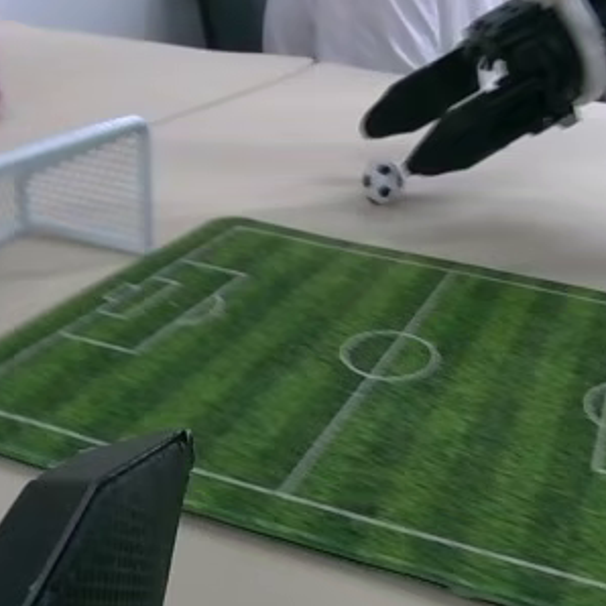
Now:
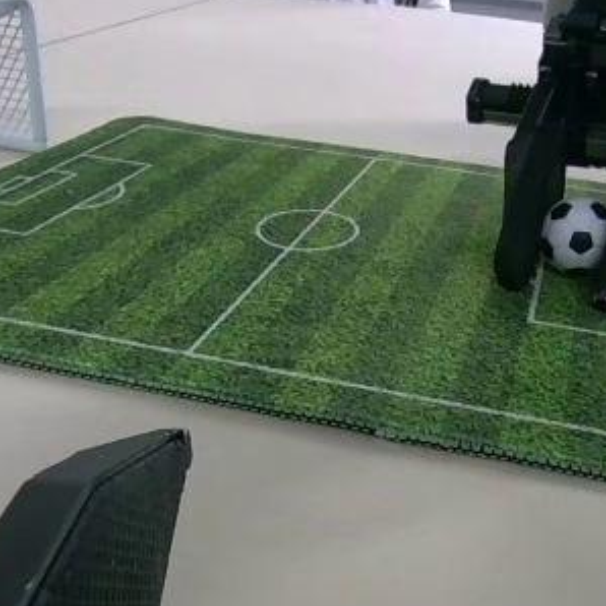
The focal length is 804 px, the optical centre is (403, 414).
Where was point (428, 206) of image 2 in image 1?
[502, 330]
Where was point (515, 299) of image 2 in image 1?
[581, 443]
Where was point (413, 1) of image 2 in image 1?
hidden
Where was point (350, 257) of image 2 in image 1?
[428, 388]
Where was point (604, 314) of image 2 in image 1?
out of view
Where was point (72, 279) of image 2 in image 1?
[176, 405]
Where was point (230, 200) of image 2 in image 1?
[318, 317]
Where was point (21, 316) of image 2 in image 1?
hidden
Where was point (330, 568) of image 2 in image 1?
out of view
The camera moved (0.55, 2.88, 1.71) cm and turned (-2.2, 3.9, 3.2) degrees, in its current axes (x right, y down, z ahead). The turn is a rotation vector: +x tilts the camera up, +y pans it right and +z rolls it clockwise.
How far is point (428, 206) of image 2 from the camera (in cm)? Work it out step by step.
Same point in image 1: (502, 330)
Lens distortion: small
Without the rotation = (502, 330) rotated by (2.2, -3.9, -3.2) degrees = (442, 295)
Shift in y = 295 − 206 = 89 px
Pixels from centre = 295 − 414 = -119 px
Depth = (focal length × move down − pixels from centre × move ahead) / shift = (804 × 2.88 − (-119) × 1.71) / 89 = (2315.52 − (-203.49)) / 89 = 2519.01 / 89 = 28.3 cm
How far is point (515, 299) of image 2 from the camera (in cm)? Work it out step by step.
Same point in image 1: (581, 443)
Lens distortion: small
Without the rotation = (581, 443) rotated by (2.2, -3.9, -3.2) degrees = (525, 404)
Shift in y = 404 − 299 = 105 px
Pixels from centre = 404 − 414 = -10 px
Depth = (focal length × move down − pixels from centre × move ahead) / shift = (804 × 2.88 − (-10) × 1.71) / 105 = (2315.52 − (-17.1)) / 105 = 2332.62 / 105 = 22.2 cm
